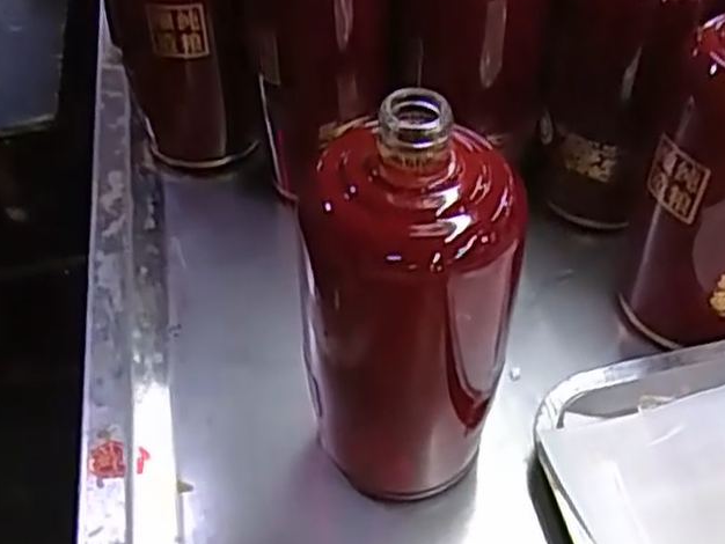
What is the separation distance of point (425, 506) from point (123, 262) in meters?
0.228

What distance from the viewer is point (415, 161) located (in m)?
0.282

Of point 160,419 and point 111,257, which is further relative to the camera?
point 111,257

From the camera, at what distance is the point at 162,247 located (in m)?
0.508

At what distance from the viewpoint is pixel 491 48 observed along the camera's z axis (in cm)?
47.8

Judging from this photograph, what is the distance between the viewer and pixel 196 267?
1.650 ft

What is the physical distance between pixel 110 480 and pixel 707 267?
0.300 meters

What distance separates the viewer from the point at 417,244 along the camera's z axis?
0.954 ft

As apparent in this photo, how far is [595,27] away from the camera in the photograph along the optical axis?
0.469 metres

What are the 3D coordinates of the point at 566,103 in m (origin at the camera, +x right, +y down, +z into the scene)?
(0.124, -0.103, 0.514)

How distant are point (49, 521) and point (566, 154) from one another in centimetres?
108.4

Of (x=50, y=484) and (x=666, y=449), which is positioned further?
(x=50, y=484)

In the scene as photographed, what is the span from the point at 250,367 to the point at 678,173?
0.237 m

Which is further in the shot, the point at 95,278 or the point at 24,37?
the point at 24,37

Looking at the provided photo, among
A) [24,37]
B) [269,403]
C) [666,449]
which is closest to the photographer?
[666,449]

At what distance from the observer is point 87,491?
40.3 cm

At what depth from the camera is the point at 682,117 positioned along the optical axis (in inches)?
15.44

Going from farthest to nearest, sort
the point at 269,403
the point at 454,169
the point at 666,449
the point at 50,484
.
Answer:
the point at 50,484
the point at 269,403
the point at 666,449
the point at 454,169

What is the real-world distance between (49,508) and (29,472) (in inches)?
2.57

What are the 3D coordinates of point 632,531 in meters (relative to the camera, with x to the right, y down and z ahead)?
(0.116, 0.112, 0.370)

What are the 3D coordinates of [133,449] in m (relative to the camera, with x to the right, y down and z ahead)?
(-0.108, 0.084, 0.417)

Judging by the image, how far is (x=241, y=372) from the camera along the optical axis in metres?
0.458

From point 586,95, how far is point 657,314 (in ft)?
0.459
